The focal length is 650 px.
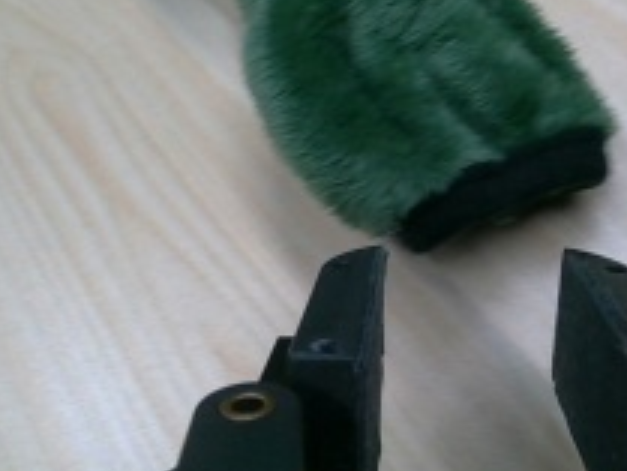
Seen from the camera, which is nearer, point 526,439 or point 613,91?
point 526,439

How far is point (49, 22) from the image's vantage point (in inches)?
7.98

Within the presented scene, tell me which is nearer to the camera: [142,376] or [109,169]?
[142,376]

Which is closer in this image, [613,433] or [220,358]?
[613,433]

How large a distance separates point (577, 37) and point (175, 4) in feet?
0.364

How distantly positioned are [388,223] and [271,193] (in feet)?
0.114

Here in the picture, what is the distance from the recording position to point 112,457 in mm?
137

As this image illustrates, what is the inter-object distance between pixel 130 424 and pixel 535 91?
109 mm

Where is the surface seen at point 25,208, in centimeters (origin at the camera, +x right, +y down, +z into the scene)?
(-7.0, -0.7, 17.3)

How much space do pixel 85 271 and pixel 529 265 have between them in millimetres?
101

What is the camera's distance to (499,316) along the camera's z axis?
12.6 centimetres

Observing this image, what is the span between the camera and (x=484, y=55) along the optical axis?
13.6cm

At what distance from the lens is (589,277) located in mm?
85

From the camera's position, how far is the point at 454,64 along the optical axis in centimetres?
13.7

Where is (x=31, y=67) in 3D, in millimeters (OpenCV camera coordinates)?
(-78, -47, 196)

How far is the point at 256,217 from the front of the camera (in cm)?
15.3

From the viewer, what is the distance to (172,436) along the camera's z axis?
0.135 meters

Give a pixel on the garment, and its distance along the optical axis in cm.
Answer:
[418,88], 13.7 cm
